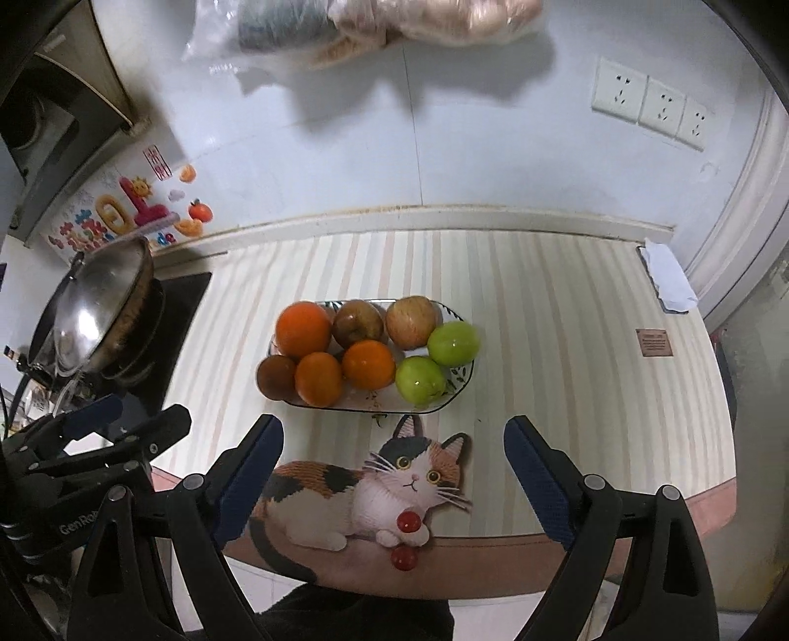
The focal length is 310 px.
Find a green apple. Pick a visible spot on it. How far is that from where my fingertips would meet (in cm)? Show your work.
Where the fingertips would meet: at (394, 419), depth: about 12.9 cm
Green apple: at (453, 345), depth: about 33.1 cm
Forward = object depth - fingertip depth = 33.1 - 12.9 = 20.2 cm
Right of the fingertips: about 6.7 cm
Down from the fingertips: about -2.5 cm
Straight-line distance = sqrt(forward^2 + right^2 + down^2) = sqrt(20.2^2 + 6.7^2 + (-2.5)^2) = 21.4 cm
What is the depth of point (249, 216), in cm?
52.8
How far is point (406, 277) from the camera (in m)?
0.474
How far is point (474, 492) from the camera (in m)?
0.307
